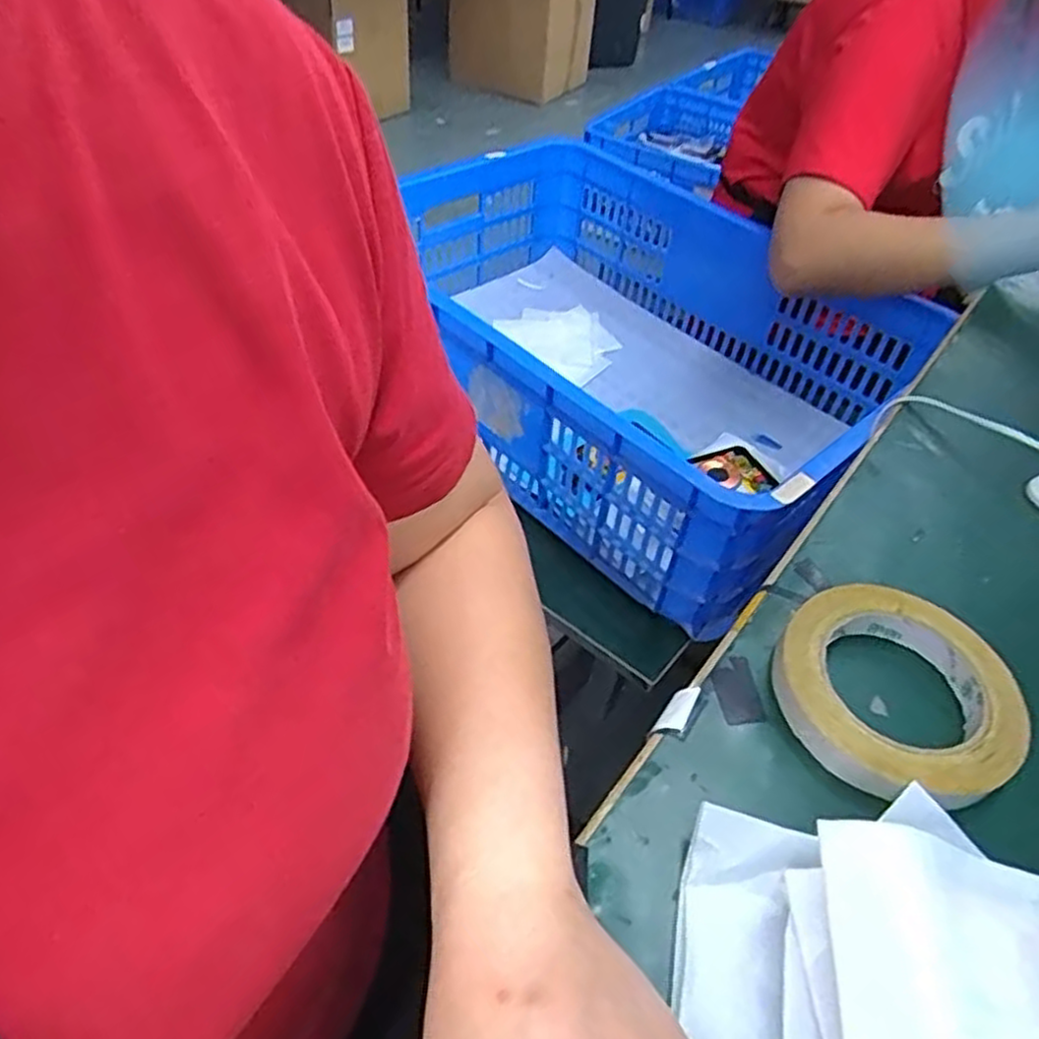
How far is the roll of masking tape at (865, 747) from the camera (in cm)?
37.2
